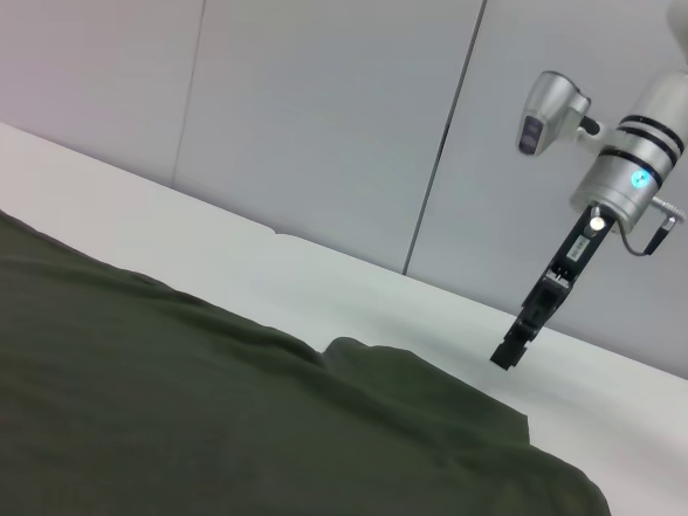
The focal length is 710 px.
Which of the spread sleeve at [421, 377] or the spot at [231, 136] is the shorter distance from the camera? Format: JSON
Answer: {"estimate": "spread sleeve at [421, 377]"}
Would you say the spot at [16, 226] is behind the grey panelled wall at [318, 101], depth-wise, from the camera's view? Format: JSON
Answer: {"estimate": false}
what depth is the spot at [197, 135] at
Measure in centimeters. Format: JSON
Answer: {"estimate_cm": 99.5}
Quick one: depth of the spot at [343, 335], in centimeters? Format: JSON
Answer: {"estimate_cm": 67.8}
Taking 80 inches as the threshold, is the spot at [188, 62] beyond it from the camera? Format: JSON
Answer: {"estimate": false}
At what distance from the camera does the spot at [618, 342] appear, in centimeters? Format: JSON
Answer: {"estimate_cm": 84.4}
